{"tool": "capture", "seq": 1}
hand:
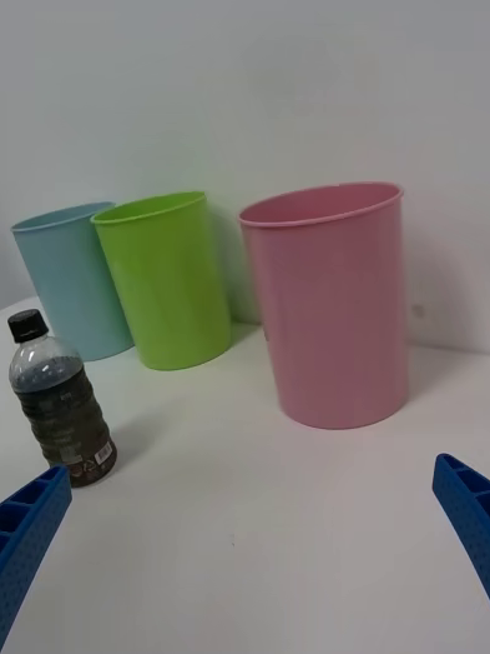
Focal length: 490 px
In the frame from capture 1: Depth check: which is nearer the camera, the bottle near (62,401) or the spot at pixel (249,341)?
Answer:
the bottle near (62,401)
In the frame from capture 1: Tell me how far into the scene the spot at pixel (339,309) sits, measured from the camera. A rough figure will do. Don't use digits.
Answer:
forty-six centimetres
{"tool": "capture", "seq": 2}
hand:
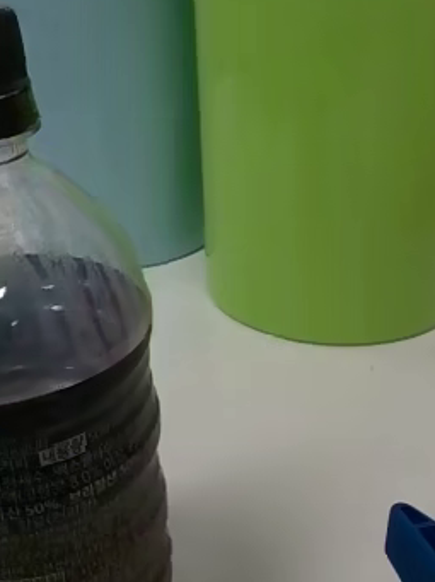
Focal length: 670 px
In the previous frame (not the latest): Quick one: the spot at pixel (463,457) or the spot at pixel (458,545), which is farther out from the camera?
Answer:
the spot at pixel (463,457)
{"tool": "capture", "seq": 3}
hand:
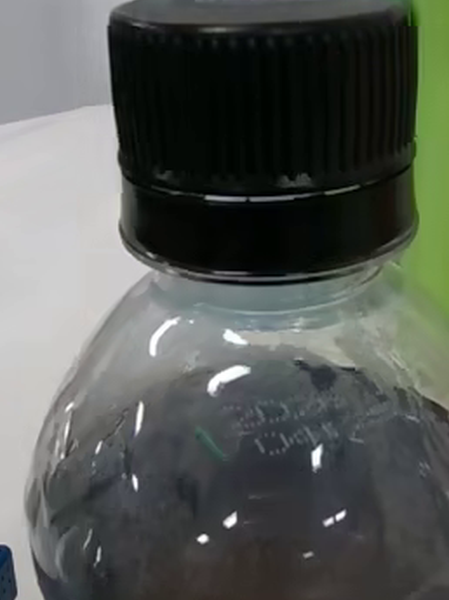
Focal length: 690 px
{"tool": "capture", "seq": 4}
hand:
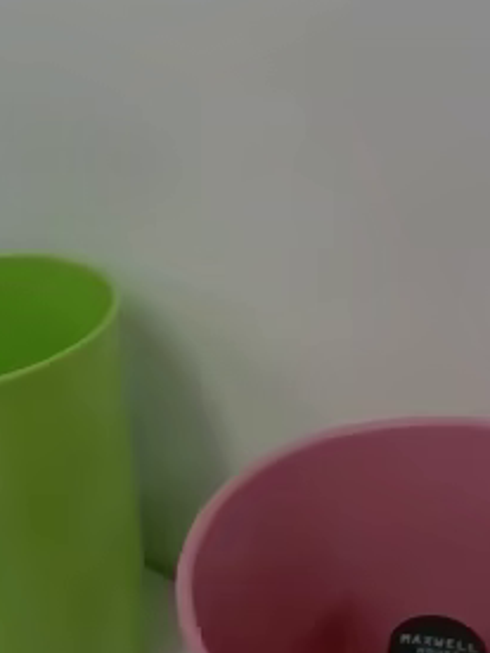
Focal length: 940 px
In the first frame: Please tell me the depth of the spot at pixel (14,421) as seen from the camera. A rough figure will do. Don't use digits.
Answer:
sixty-six centimetres
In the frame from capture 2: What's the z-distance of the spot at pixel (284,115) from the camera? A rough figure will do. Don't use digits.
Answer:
thirty-two centimetres
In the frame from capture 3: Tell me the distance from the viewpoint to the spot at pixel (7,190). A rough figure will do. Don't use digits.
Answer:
sixty centimetres
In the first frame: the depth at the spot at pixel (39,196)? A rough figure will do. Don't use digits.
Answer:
one hundred one centimetres
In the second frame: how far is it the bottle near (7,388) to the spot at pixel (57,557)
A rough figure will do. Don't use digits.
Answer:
four centimetres
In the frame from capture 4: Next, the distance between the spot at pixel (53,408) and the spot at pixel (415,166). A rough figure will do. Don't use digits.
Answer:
nineteen centimetres
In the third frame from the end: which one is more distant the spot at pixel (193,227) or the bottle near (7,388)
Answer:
the spot at pixel (193,227)
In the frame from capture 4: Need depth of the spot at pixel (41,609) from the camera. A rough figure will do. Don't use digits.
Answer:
forty-six centimetres
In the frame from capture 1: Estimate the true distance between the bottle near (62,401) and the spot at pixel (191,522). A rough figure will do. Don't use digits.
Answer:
sixteen centimetres
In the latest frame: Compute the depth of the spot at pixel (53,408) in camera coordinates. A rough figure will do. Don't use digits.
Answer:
forty-two centimetres
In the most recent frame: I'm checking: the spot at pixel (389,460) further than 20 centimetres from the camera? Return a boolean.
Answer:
true
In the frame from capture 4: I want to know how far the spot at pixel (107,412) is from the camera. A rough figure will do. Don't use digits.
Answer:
forty-six centimetres
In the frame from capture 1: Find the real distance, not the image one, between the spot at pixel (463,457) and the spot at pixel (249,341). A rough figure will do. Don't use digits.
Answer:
thirty-seven centimetres
